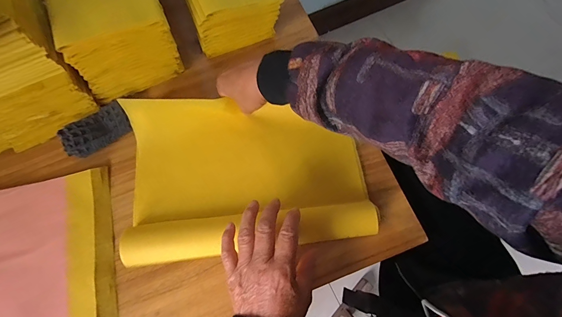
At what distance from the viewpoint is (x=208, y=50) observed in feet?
1.545

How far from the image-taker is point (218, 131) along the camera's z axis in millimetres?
434

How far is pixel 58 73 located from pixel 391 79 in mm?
415

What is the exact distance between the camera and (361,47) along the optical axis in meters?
0.274

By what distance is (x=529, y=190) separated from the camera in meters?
0.172

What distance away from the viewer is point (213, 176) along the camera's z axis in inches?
16.69

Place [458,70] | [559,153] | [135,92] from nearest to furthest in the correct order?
[559,153]
[458,70]
[135,92]

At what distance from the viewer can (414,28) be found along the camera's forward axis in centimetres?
100.8

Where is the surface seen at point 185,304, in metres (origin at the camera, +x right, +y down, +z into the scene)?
(-0.122, 0.186, 0.371)

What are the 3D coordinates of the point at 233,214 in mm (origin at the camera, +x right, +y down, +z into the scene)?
(-67, 78, 410)

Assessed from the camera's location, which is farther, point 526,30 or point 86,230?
point 526,30

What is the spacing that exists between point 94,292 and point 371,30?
1.062 meters

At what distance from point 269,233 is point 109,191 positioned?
10.48 inches

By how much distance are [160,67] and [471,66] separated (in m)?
0.409

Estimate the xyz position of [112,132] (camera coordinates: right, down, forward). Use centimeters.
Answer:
(-25.1, -3.9, 43.4)

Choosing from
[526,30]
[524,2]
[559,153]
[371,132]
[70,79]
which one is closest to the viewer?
[559,153]

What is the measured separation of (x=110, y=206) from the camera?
1.362 feet

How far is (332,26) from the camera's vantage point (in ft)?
3.457

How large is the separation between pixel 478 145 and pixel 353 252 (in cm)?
23.6

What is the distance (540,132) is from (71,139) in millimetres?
523

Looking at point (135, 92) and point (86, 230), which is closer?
point (86, 230)

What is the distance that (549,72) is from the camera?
1356 millimetres

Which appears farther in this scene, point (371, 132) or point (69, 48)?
point (69, 48)
